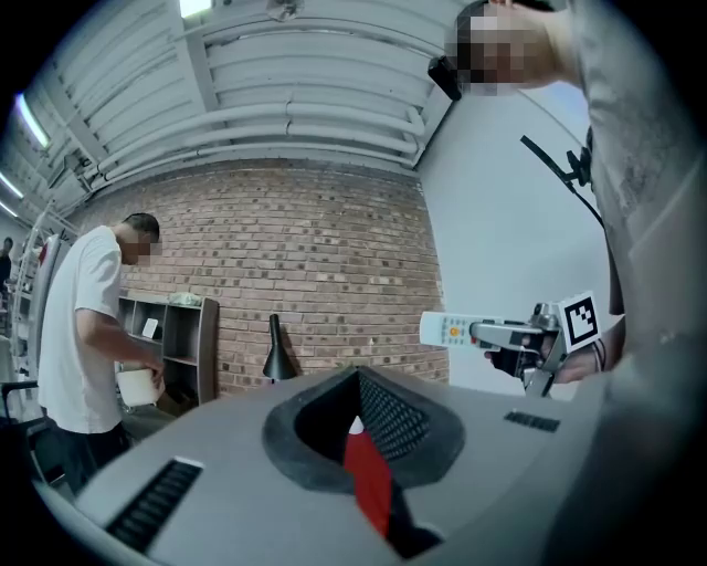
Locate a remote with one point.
(444, 328)
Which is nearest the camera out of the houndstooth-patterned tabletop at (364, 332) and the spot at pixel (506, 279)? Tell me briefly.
I can't see the houndstooth-patterned tabletop here.
